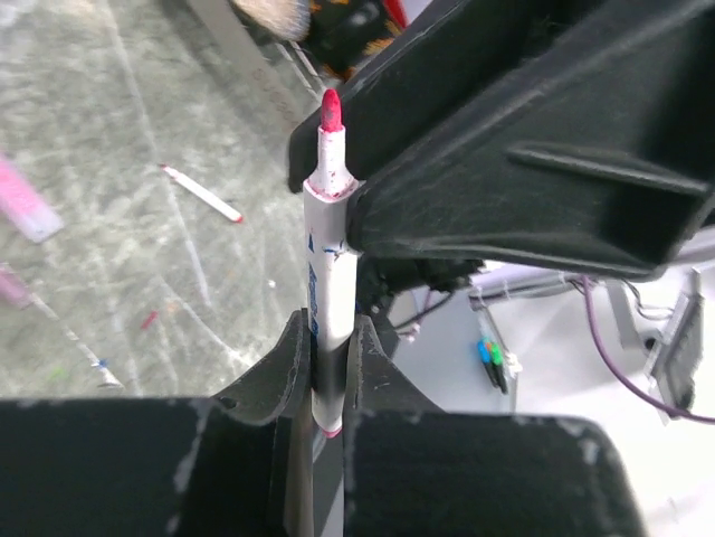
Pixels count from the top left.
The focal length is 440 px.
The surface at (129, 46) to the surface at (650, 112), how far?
40.9 cm
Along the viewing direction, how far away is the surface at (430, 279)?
56.1 cm
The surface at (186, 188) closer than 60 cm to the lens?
Yes
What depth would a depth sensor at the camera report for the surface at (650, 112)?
8.5 cm
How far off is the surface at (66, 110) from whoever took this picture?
30.8 cm
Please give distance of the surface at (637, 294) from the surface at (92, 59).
89.9 cm
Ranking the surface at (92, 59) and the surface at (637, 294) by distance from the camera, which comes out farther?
The surface at (637, 294)
